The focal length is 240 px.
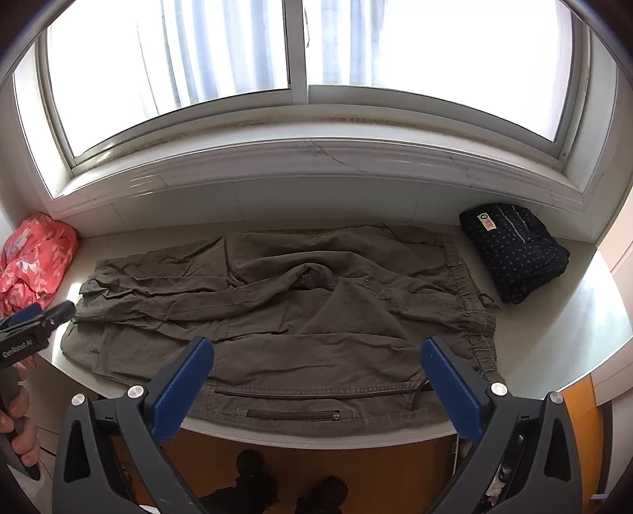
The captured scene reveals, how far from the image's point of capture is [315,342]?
0.30 metres

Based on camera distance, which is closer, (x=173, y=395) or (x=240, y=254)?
(x=173, y=395)

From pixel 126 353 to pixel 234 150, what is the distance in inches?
14.82

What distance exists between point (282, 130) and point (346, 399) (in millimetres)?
415

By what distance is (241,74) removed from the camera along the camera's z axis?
38.2cm

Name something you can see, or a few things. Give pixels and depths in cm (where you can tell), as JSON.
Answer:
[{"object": "pants", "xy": [284, 316], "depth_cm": 32.7}, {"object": "white desk", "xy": [561, 328]}]

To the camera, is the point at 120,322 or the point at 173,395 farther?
the point at 120,322

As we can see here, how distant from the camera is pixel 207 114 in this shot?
1.323 ft

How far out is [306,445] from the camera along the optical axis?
225 millimetres

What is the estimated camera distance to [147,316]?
321 millimetres

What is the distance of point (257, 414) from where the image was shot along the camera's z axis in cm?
24.4

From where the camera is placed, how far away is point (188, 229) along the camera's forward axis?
476mm

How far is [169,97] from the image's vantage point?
1.311 ft

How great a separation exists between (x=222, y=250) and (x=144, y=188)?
0.738ft

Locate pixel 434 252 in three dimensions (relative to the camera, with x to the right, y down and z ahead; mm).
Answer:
(209, -25, 395)

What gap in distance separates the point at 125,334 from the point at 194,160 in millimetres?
323

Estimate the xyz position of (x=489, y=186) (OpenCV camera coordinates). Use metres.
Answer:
(0.327, -0.150, 0.352)

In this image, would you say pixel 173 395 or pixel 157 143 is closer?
pixel 173 395
